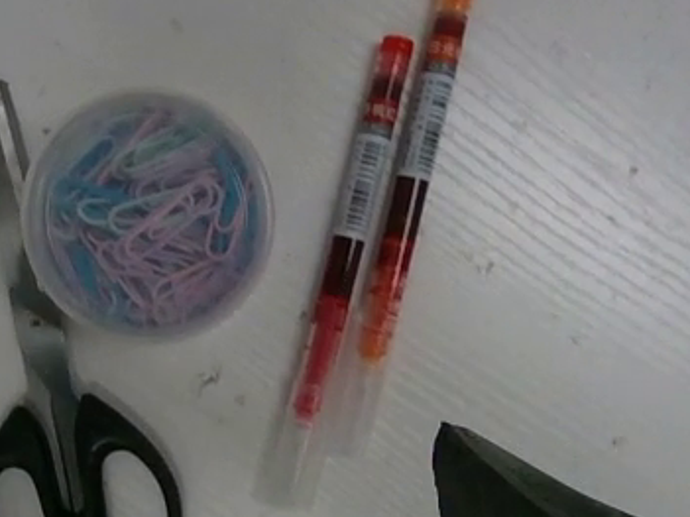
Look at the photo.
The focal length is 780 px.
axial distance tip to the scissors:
5.1 cm
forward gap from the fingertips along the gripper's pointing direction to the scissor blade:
10.8 cm
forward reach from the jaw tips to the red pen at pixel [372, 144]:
10.4 cm
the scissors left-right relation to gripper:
left
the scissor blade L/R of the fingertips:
left
